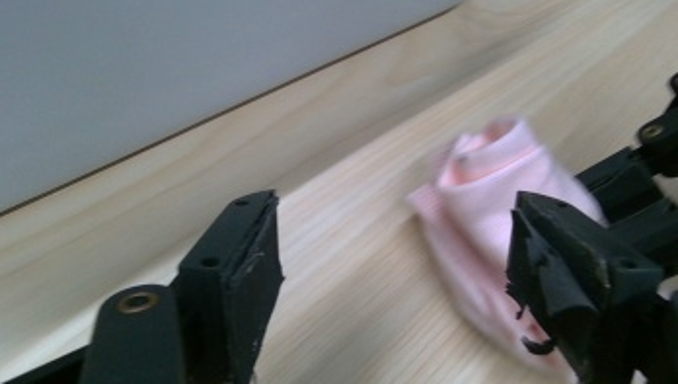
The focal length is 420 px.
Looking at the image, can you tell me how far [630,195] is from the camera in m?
0.132

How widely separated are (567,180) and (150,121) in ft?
0.434

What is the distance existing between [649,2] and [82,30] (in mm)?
336

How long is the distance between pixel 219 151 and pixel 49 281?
0.067m

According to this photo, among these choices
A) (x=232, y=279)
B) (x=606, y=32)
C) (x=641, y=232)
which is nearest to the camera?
(x=232, y=279)

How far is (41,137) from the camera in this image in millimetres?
119

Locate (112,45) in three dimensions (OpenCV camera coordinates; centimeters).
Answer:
(-5.7, -3.7, 11.0)

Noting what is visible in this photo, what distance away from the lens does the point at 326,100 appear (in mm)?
181

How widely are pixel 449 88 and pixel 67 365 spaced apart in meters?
0.179

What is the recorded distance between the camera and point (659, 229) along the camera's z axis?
0.113 meters

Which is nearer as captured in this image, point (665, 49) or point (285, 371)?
point (285, 371)

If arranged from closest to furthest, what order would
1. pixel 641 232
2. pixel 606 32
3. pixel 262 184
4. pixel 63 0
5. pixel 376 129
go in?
pixel 63 0, pixel 641 232, pixel 262 184, pixel 376 129, pixel 606 32

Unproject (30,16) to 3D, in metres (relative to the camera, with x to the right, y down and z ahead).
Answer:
(-0.064, -0.036, 0.091)

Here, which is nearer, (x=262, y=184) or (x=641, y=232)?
(x=641, y=232)

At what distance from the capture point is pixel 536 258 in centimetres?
8.0

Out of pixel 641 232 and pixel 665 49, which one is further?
pixel 665 49

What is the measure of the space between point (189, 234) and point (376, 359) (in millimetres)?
72

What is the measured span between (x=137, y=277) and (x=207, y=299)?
73 millimetres

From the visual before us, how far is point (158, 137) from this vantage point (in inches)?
5.97

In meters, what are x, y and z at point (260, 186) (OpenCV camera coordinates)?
(-0.028, -0.002, 0.155)

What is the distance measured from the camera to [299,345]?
0.421 feet

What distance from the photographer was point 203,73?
141 millimetres

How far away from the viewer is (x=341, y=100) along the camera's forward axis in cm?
18.2
